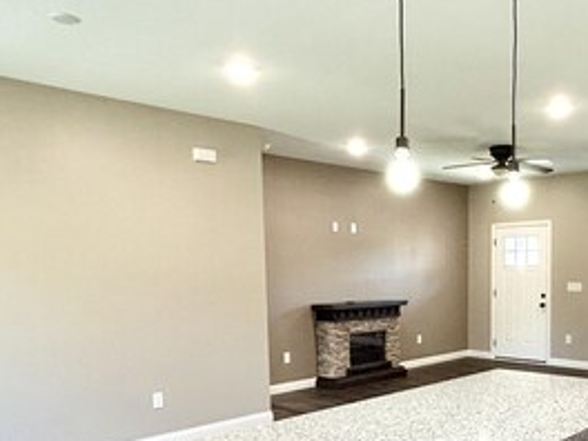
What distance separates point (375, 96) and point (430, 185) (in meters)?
4.27

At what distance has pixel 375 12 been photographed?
131 inches

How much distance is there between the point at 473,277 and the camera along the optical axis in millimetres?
9107

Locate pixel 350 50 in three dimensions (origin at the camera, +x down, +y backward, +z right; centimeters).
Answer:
(-95, -386, 37)

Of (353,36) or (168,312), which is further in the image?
(168,312)

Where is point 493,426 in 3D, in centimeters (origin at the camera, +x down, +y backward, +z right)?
(70, -192, 67)

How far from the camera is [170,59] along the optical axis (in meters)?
4.15

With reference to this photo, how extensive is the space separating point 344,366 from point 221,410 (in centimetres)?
236

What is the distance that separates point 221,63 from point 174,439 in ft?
9.51

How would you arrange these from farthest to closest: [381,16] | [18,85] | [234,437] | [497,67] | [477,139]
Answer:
[477,139]
[18,85]
[497,67]
[381,16]
[234,437]

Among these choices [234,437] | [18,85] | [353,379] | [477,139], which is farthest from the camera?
[353,379]

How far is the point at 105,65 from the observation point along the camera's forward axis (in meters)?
4.35

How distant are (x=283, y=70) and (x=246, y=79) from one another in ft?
1.03

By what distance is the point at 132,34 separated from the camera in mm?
3801

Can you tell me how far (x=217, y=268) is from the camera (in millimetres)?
5417

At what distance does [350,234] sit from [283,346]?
171 centimetres

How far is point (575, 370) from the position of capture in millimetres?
7298

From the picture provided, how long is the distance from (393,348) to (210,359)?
10.8 feet

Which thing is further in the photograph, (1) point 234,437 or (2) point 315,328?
(2) point 315,328

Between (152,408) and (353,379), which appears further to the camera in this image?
(353,379)

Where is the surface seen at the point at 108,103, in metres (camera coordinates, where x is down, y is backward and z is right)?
(-0.77, -5.06, -1.26)

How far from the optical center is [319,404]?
6.30 metres

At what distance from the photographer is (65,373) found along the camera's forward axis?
4644 millimetres
